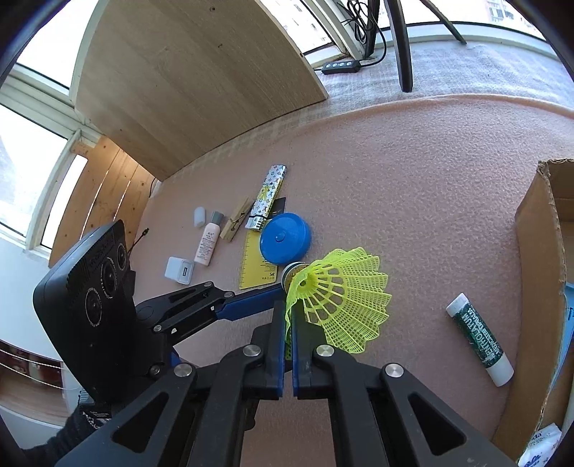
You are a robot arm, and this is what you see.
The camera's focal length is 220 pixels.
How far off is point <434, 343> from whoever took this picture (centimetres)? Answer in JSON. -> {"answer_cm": 11.2}
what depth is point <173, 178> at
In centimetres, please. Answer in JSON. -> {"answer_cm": 51.0}
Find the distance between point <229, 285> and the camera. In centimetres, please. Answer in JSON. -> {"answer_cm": 24.2}
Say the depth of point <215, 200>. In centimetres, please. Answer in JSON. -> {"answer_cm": 32.1}
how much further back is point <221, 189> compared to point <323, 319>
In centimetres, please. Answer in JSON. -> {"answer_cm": 17.8}
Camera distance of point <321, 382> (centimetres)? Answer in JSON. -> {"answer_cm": 6.8}
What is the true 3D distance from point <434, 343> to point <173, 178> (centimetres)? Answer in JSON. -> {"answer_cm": 61.6}
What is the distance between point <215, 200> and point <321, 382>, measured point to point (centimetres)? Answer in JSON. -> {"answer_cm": 30.7}
